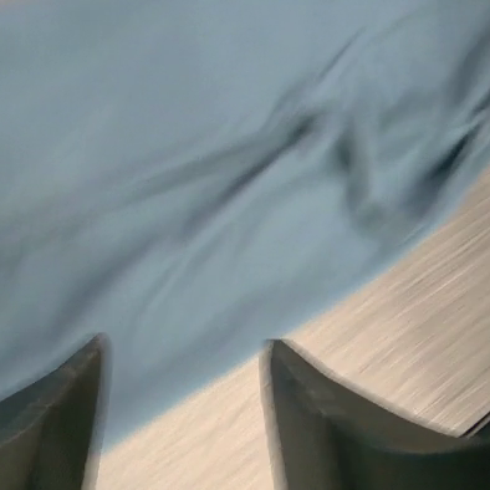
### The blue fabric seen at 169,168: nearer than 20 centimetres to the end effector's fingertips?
Yes.

